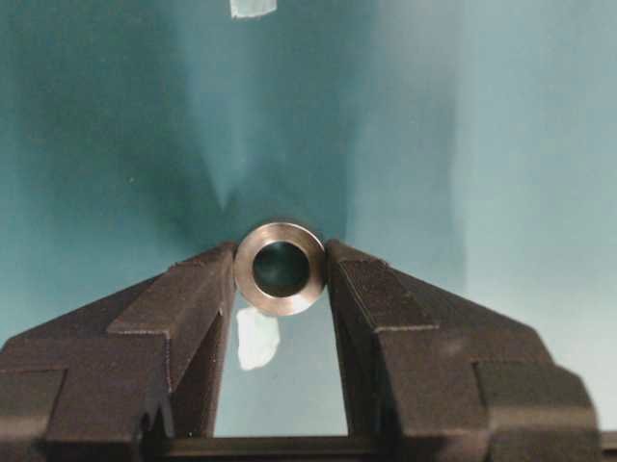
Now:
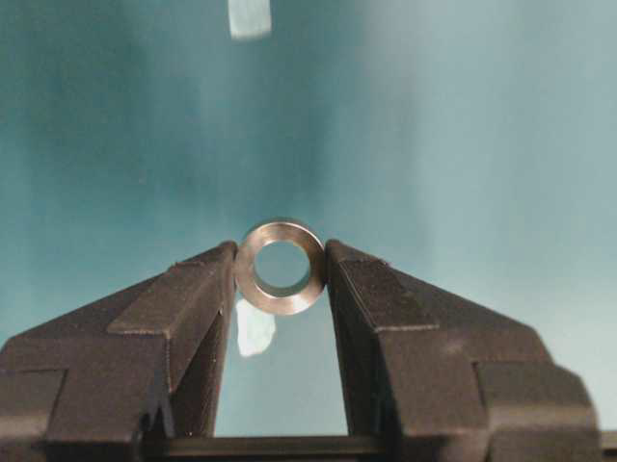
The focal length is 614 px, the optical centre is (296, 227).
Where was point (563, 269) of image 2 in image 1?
[602, 286]
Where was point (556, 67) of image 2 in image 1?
[606, 62]
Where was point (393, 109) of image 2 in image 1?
[420, 110]
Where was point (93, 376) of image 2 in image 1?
on the gripper
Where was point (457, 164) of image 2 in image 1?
[490, 171]
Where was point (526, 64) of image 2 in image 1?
[573, 59]
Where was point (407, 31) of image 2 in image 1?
[438, 20]
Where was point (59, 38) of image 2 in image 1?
[40, 28]
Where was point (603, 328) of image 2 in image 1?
out of view
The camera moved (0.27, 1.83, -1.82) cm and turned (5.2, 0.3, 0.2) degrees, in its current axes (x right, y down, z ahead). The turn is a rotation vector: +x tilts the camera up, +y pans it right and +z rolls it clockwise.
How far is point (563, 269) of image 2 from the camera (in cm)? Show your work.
In image 1: (602, 286)
Lens distortion: small
Corrected for the turn = (602, 286) rotated by (-5.2, -0.3, -0.2) degrees = (602, 342)
Parallax in y = 342 − 269 = 73 px
Pixels from centre = 342 − 227 = 115 px
Depth = (focal length × move down − pixels from centre × move ahead) / parallax = (614 × 1.83 − 115 × (-1.82)) / 73 = (1123.62 − (-209.3)) / 73 = 1332.92 / 73 = 18.3 cm
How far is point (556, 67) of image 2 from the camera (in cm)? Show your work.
In image 1: (606, 62)
Lens distortion: small
Corrected for the turn = (606, 62) rotated by (-5.2, -0.3, -0.2) degrees = (595, 120)
Parallax in y = 120 − 67 = 53 px
Pixels from centre = 120 − 227 = -107 px
Depth = (focal length × move down − pixels from centre × move ahead) / parallax = (614 × 1.83 − (-107) × (-1.82)) / 53 = (1123.62 − 194.74) / 53 = 928.88 / 53 = 17.5 cm
